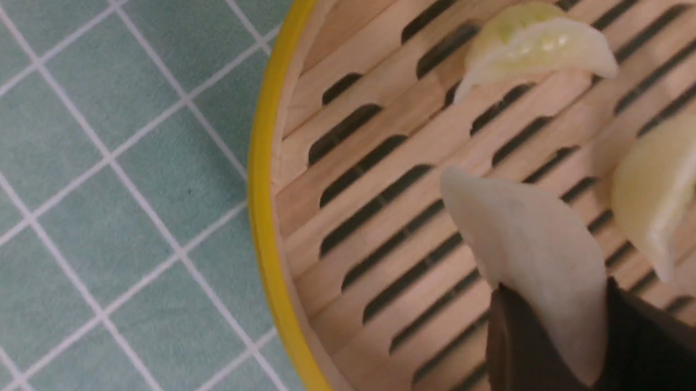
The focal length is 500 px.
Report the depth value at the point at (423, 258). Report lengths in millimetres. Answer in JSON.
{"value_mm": 196}
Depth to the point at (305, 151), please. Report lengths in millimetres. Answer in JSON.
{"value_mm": 191}
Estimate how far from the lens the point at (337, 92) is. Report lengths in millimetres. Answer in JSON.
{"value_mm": 196}
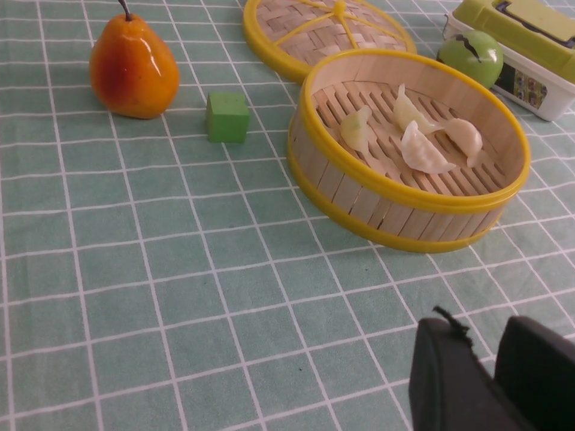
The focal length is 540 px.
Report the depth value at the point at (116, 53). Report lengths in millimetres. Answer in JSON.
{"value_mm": 472}
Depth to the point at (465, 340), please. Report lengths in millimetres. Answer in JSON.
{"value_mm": 105}
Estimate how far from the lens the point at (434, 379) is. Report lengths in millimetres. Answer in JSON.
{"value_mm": 97}
